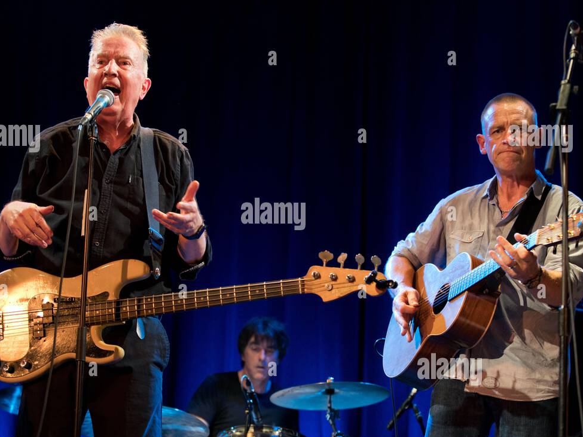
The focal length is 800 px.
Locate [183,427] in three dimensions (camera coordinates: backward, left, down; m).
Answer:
(-5.16, 0.70, 1.36)

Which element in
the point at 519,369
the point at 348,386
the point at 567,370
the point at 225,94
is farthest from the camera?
the point at 225,94

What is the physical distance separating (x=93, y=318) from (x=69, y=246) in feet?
1.02

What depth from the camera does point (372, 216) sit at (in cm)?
612

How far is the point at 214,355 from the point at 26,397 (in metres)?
3.34

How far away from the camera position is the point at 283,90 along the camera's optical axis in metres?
6.35

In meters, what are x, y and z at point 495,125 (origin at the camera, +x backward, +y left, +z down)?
(-3.61, -0.91, -0.41)

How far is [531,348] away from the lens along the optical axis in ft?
10.5

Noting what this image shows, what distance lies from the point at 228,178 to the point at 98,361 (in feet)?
11.5

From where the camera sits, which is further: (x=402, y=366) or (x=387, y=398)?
(x=387, y=398)

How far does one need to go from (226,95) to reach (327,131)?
847 mm

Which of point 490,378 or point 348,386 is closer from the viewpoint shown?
point 490,378

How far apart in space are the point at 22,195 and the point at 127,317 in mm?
679

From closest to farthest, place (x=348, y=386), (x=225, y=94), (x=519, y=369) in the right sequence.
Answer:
(x=519, y=369)
(x=348, y=386)
(x=225, y=94)

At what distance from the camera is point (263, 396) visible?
19.5 feet

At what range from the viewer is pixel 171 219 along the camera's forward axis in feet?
9.71

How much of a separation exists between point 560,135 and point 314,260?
11.3 feet

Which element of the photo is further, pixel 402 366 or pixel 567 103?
pixel 402 366

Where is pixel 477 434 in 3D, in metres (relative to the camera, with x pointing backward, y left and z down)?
(-3.24, -0.75, 0.87)

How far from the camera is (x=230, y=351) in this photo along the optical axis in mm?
6236

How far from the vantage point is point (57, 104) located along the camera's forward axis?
6.34m

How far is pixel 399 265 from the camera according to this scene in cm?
382

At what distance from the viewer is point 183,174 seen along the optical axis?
3.40 metres
